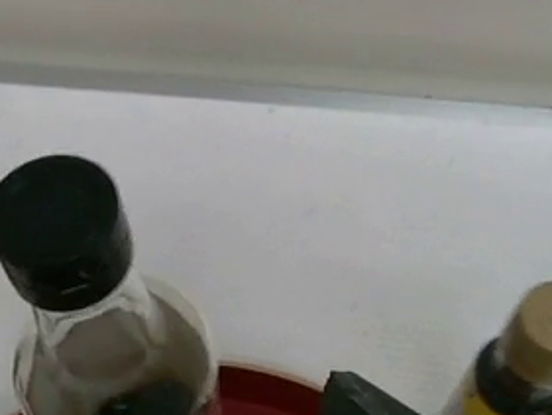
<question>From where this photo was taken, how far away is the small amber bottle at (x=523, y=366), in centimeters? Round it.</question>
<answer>27 cm.</answer>
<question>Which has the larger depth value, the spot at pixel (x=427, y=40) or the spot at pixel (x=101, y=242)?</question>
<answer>The spot at pixel (x=427, y=40).</answer>
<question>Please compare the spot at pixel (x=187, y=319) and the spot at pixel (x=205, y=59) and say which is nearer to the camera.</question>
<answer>The spot at pixel (x=187, y=319).</answer>
